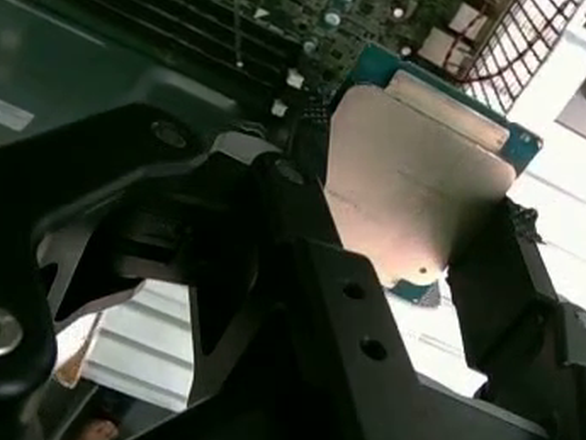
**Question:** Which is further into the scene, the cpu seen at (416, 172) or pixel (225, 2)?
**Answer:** pixel (225, 2)

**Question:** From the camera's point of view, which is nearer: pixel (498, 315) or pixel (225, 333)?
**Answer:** pixel (225, 333)

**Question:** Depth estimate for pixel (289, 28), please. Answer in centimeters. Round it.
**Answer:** approx. 38 centimetres

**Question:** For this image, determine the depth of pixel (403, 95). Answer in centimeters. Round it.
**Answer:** approx. 14 centimetres

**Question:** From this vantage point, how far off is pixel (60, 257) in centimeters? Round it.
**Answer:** approx. 9 centimetres

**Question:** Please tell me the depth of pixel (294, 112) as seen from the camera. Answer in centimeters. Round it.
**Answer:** approx. 39 centimetres

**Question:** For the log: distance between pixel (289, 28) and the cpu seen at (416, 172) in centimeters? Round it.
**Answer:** approx. 25 centimetres

